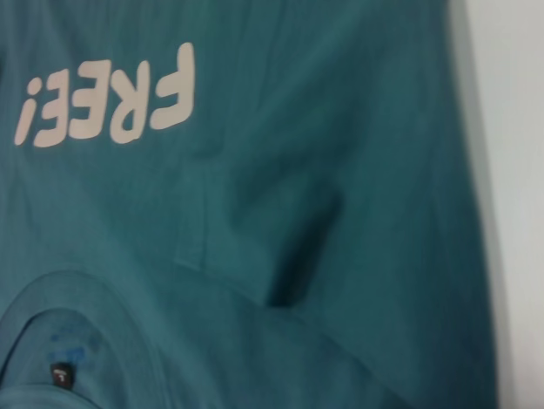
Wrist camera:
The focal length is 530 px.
is the spot at (162, 44) further away than 20 cm from cam
Return a boolean. True
I need to know: is the spot at (126, 219) nearer the camera than the spot at (208, 249) is? Return a boolean. False
In the actual world, the spot at (420, 372) is how far from the shirt at (298, 214)? Answer in a sentence. Measured point to point, the spot at (420, 372) and the shirt at (298, 214) are 8.2 cm apart.
Which is more close to camera, the shirt at (298, 214) or the spot at (502, 333)? Answer in a sentence. Of the shirt at (298, 214) and the spot at (502, 333), the shallower in depth is the spot at (502, 333).
Please tell me the depth of the spot at (173, 178) as seen from the camera. Answer in a sentence. The spot at (173, 178) appears at a camera distance of 29.3 cm.
Let me check the distance from the spot at (162, 44) to the spot at (173, 178). Answer in a sentence. The distance separating the spot at (162, 44) and the spot at (173, 178) is roughly 8.6 cm.
Need depth of the spot at (449, 103) from the camera. Answer in a sentence. From the lens, the spot at (449, 103) is about 20.9 cm away.
distance camera the spot at (420, 372)
Answer in a sentence. The spot at (420, 372) sits 20.0 cm from the camera.
